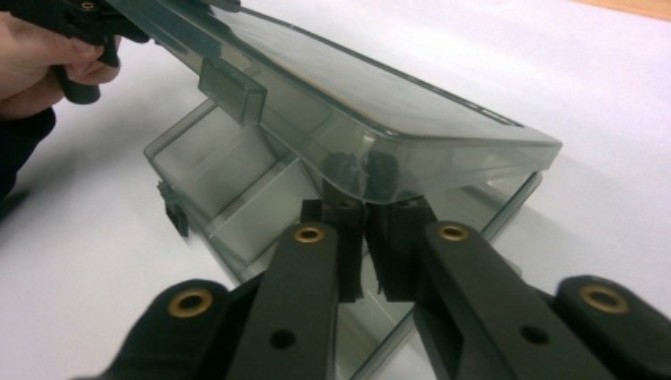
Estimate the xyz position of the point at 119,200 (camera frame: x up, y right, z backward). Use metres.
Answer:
(-0.008, -0.170, -0.270)

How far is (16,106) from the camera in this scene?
275 mm

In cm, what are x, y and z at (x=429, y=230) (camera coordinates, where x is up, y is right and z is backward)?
(-0.9, 2.1, -7.5)

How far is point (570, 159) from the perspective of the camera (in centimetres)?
19.1

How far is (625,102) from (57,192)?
1.399ft

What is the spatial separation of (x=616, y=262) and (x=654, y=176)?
0.176 feet

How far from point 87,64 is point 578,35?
1.119 feet

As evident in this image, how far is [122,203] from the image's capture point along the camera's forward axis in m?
0.267

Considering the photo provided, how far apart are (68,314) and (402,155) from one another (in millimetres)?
253

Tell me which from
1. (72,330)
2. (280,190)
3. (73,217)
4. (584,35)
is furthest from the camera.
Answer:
(73,217)

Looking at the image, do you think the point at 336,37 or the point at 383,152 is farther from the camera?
the point at 336,37

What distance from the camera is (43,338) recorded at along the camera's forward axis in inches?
8.56

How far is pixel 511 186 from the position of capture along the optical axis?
18.8cm

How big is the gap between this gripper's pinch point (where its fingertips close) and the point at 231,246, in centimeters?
10.1

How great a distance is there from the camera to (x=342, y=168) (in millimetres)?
85

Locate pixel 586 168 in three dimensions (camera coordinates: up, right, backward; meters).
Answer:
(0.011, 0.137, -0.186)

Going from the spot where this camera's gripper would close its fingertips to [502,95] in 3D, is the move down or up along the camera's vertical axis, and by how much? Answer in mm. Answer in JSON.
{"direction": "up", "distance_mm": 69}

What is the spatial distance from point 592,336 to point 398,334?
0.268 ft

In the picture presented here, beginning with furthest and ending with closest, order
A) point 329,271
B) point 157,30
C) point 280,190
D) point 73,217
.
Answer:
point 73,217, point 280,190, point 157,30, point 329,271

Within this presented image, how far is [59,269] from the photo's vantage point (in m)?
0.246

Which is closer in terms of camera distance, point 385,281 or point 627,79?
point 385,281

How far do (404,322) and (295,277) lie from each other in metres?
0.078

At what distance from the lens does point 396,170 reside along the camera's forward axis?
80 mm

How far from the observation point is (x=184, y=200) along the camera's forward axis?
0.205 m

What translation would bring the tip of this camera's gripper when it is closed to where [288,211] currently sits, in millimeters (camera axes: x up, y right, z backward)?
(-6, -36, -91)

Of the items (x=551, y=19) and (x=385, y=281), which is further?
(x=551, y=19)

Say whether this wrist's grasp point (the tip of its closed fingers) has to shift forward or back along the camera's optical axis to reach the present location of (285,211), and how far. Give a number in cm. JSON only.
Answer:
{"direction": "forward", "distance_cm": 9.0}
